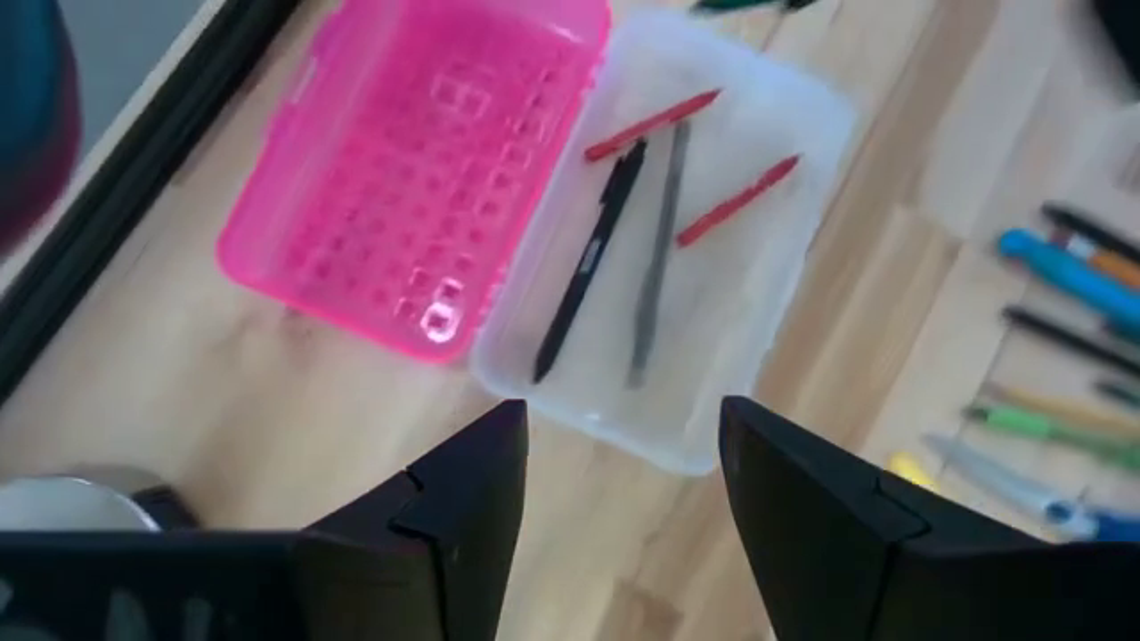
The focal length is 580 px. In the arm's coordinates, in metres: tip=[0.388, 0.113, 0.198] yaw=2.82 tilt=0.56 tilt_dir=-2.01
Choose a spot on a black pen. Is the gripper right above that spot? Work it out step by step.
Black pen: pixel (592, 259)
Where the gripper would land: (566, 440)
Offset right in the picture ≈ 0.013 m
Offset up in the picture ≈ 0.095 m
Picture right, in the arm's axes = (cos(yaw), sin(yaw)) = (cos(2.82), sin(2.82)) = (-0.949, 0.316)
Picture up, in the arm's axes = (-sin(yaw), cos(yaw)) = (-0.316, -0.949)
Move = offset right × picture right + offset up × picture up = 0.013 × (-0.949, 0.316) + 0.095 × (-0.316, -0.949) = (-0.042, -0.086) m
New position = tip + move = (0.388, 0.113) + (-0.042, -0.086) = (0.346, 0.027) m
Distance to move = √((-0.042)² + (-0.086)²) = 0.096 m
Lined up (within 0.02 m)? 0.096 ≥ 0.02, so no
